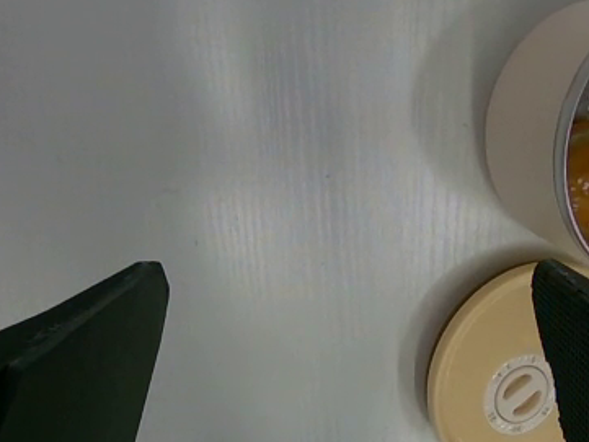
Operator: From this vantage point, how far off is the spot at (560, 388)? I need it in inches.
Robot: 5.1in.
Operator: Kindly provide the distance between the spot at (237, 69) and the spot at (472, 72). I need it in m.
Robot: 0.100m.
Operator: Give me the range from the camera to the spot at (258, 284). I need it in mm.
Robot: 270mm.
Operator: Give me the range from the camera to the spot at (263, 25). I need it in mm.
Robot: 242mm.
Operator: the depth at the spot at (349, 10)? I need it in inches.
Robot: 9.7in.
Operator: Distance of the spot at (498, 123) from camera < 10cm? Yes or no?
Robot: No.
